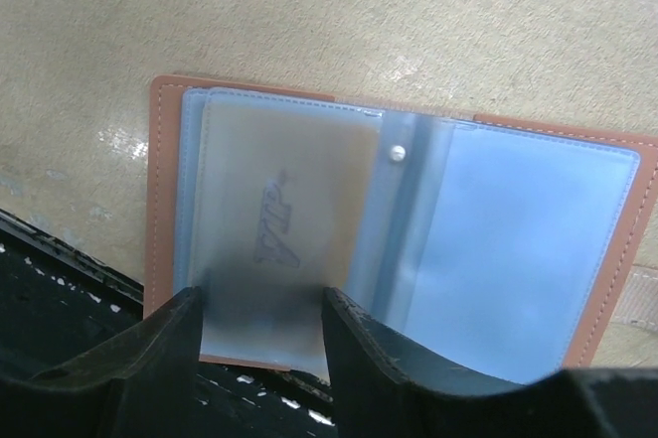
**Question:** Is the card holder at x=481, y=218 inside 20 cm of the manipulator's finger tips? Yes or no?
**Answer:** Yes

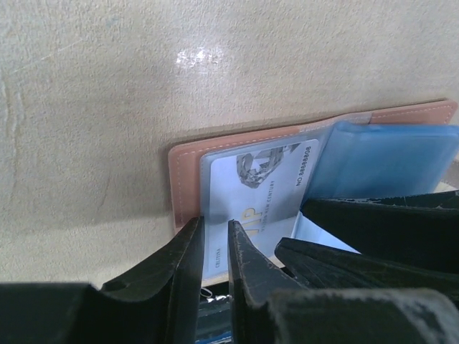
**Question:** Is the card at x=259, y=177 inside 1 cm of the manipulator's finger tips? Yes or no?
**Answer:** No

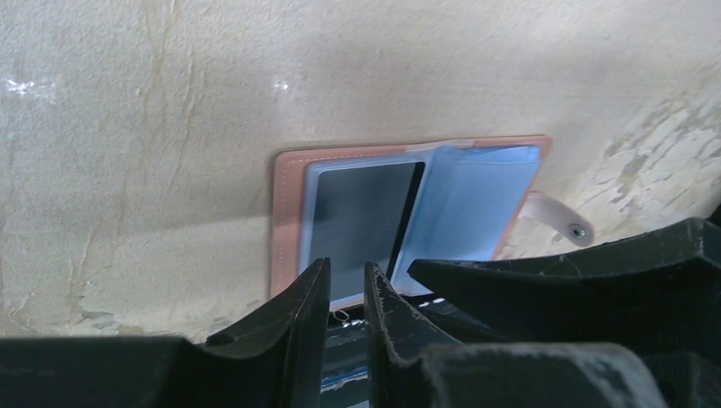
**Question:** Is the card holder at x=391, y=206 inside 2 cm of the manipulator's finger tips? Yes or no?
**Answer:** No

